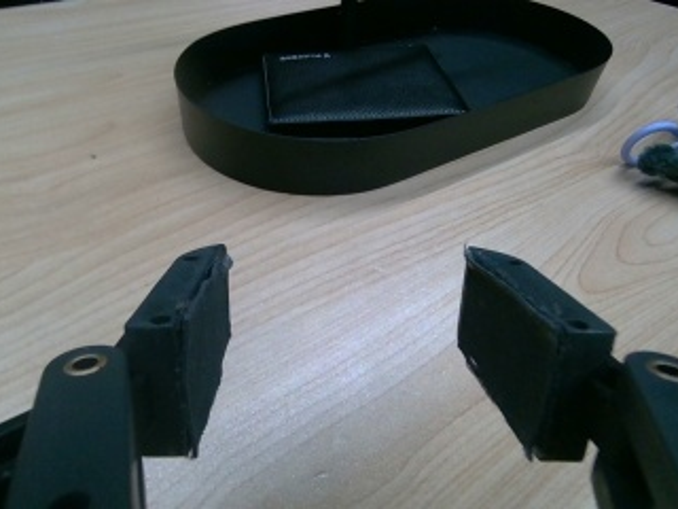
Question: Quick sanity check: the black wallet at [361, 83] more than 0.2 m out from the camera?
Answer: Yes.

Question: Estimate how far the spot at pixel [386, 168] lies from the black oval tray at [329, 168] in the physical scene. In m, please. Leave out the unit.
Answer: 0.030

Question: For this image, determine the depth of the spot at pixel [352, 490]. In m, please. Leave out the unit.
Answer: 0.131

